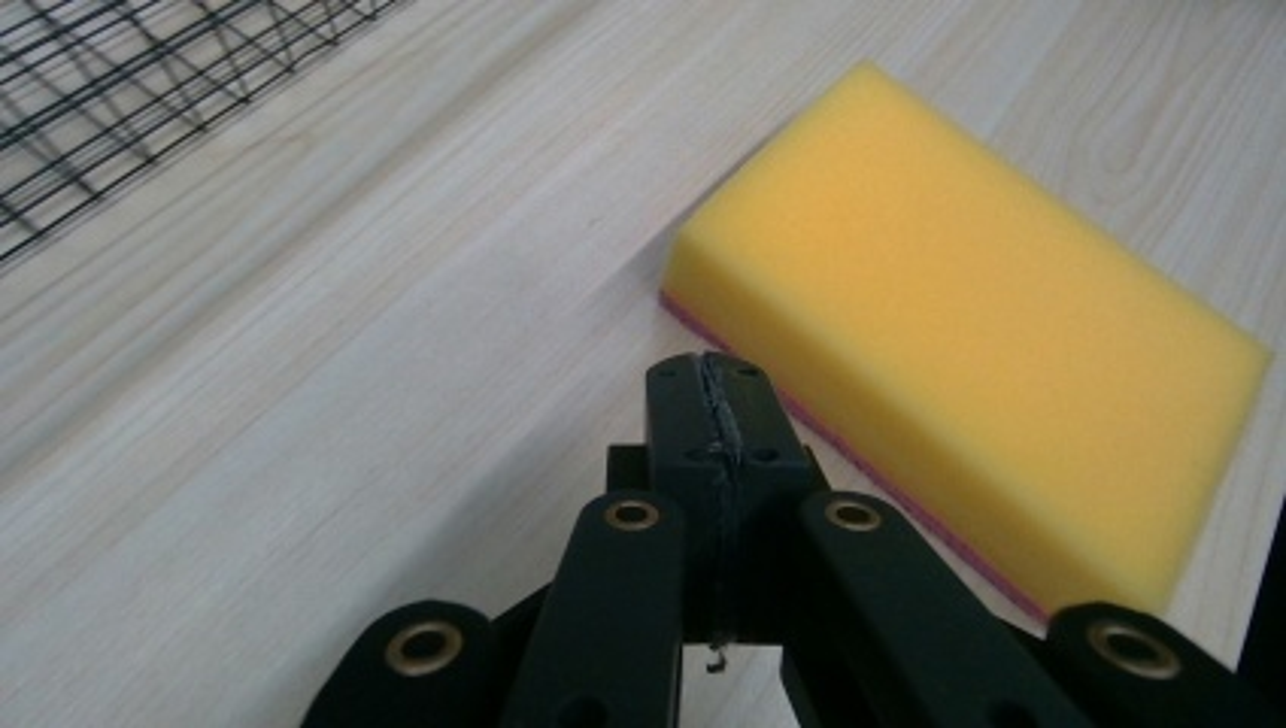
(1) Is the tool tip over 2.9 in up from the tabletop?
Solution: nope
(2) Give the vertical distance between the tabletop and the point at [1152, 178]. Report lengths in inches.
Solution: Its height is 0.0 in.
